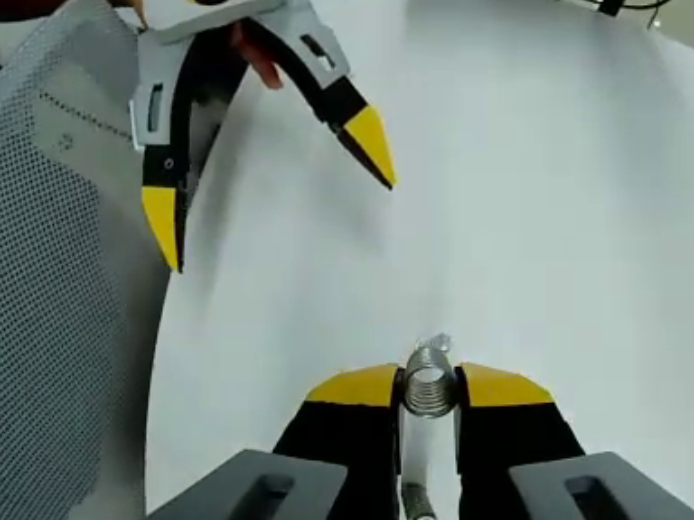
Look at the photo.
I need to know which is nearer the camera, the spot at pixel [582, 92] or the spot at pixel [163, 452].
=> spot at pixel [163, 452]
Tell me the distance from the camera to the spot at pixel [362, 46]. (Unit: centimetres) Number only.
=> 33.0
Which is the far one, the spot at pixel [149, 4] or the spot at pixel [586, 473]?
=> spot at pixel [149, 4]
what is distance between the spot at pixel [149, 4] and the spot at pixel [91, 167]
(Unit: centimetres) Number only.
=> 15.1
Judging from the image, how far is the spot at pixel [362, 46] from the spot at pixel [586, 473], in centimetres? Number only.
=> 37.3
